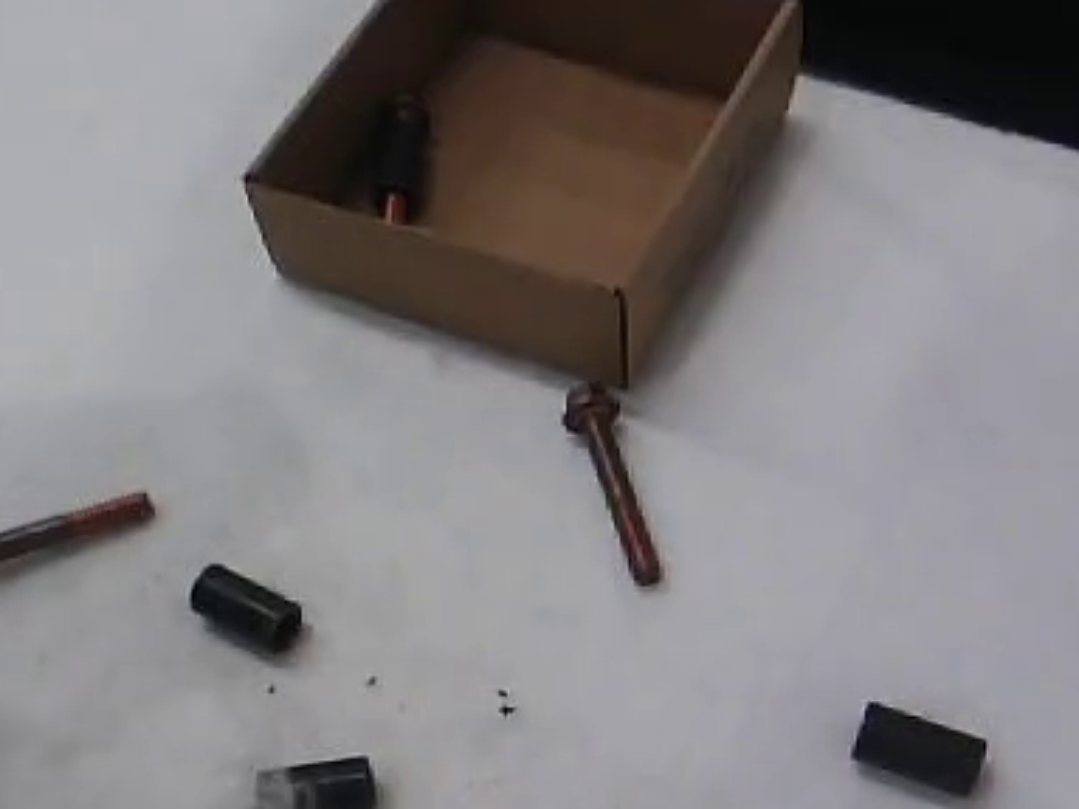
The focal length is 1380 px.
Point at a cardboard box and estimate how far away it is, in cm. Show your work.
Location: (607, 105)
Edge pixels: (327, 68), (730, 202)
Apparent size = sqrt((730 - 327)^2 + (202 - 68)^2) = 425 px
Physical size ≈ 16.0 cm
Distance from the camera = focal length * physical size / apparent size = 1380 * 16.0 / 425 = 52.0 cm
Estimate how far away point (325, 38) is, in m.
0.60
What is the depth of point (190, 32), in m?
0.62
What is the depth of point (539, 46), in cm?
57.8
